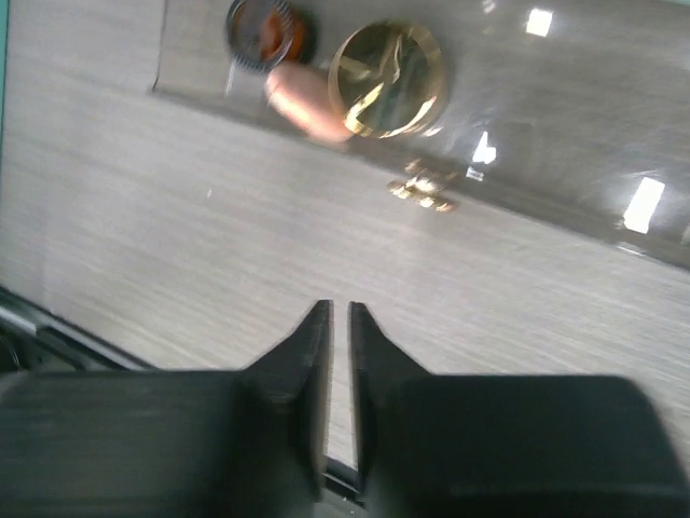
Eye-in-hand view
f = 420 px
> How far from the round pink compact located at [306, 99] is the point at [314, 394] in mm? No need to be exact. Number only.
181
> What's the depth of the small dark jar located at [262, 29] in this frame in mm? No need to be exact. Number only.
250
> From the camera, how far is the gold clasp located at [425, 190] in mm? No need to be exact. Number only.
270
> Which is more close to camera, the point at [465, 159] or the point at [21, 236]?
point at [465, 159]
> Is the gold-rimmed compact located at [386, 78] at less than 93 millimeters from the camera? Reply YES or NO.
NO
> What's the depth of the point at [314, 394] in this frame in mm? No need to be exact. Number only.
89
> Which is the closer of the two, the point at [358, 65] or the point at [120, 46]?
point at [358, 65]
